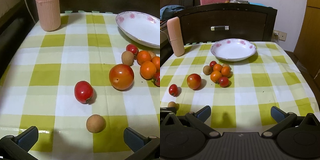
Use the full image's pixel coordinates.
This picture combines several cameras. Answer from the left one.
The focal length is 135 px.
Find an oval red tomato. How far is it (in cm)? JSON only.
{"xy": [83, 92], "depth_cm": 20.0}
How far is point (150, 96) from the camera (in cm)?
22.7
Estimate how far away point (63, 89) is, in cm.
23.2
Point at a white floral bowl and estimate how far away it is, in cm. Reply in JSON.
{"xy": [147, 30], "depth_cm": 33.4}
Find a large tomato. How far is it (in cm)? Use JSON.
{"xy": [121, 77], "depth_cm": 20.8}
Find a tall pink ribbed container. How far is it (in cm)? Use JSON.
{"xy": [47, 3], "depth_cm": 25.6}
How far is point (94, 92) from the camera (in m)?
0.230
